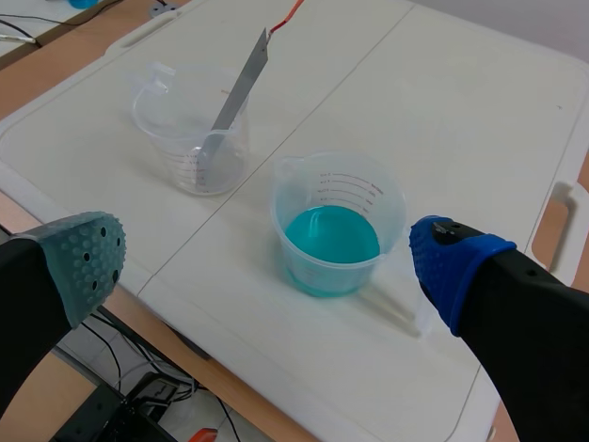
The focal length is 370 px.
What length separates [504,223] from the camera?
34.4 centimetres

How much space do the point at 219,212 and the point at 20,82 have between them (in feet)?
2.333

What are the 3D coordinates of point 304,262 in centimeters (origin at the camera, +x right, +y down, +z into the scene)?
(0.7, 2.8, 24.4)

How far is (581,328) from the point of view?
6.0cm

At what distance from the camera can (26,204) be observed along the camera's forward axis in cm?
34.8

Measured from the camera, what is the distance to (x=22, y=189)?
35.6 cm

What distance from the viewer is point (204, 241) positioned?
1.084ft

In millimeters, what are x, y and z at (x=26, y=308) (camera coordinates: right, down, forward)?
(-59, 19, 81)

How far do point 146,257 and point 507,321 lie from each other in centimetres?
30.0

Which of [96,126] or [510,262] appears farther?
[96,126]

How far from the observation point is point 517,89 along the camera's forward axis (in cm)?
44.5

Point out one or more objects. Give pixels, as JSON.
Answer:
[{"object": "blue beaker", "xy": [298, 186]}]

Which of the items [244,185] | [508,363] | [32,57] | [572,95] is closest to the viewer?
[508,363]

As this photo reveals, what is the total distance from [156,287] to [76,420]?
26.5 cm

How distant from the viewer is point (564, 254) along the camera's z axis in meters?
0.340

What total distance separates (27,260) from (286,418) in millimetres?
244

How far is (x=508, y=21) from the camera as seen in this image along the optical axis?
60.4 cm

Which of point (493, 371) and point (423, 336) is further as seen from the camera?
point (423, 336)
